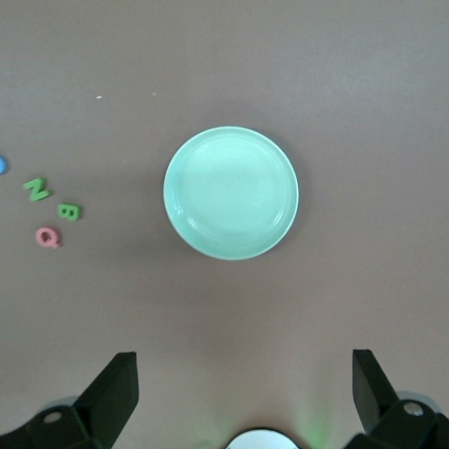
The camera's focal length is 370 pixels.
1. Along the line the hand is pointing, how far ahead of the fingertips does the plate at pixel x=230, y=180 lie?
The plate at pixel x=230, y=180: 15.7in.
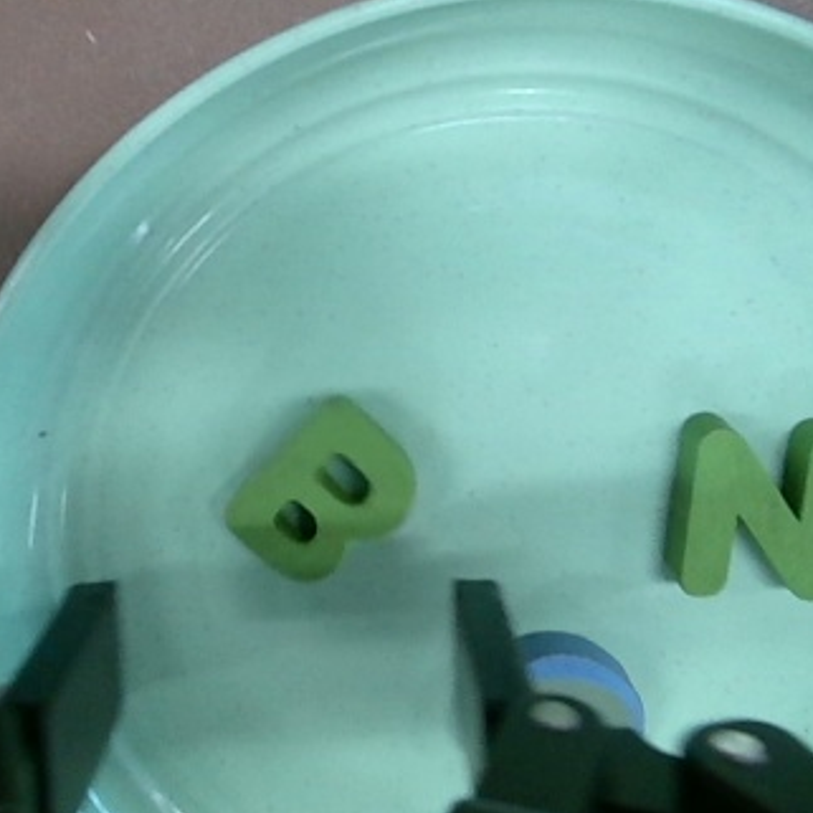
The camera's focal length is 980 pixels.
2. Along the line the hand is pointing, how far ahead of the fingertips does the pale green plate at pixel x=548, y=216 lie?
The pale green plate at pixel x=548, y=216: 0.6in.
